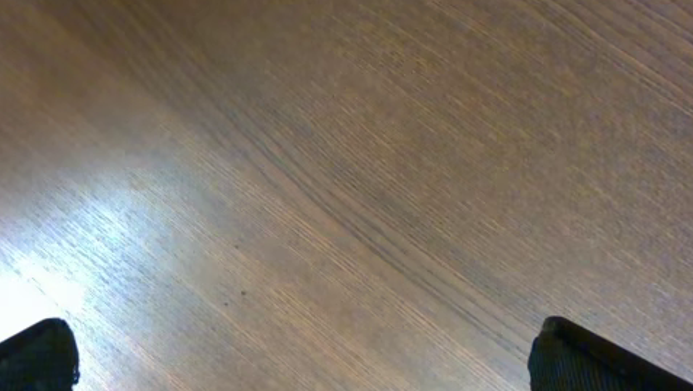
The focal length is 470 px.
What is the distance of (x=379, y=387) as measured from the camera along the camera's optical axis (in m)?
0.320

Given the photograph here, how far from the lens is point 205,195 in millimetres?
322

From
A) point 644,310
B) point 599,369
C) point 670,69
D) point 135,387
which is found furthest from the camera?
point 135,387

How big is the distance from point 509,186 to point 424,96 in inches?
2.81

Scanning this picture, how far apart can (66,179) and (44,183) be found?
0.072 feet

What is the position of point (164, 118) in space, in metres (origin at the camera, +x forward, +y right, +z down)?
(0.319, -0.127, -0.054)

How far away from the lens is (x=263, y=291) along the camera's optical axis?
0.326 m

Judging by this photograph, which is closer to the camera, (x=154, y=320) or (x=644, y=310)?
(x=644, y=310)

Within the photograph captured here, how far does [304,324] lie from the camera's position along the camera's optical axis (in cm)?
32.4

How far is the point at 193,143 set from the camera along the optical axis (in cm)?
31.7

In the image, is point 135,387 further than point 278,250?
Yes

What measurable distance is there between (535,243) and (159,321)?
10.54 inches

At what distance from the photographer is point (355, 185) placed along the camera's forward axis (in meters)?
0.299

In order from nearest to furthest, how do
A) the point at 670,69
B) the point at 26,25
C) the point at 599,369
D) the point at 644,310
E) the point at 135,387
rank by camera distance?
the point at 599,369, the point at 670,69, the point at 644,310, the point at 26,25, the point at 135,387

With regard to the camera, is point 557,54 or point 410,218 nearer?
point 557,54

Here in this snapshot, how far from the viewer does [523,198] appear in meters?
0.279

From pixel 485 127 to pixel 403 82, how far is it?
5.5 cm

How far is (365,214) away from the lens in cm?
30.1

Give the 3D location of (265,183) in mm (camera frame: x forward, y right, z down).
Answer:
(312, -54, -8)

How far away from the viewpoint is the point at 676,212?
264mm

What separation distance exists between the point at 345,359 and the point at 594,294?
0.518 feet

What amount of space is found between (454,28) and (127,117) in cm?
22.9

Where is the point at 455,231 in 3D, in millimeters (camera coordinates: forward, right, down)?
(291, 65, 22)
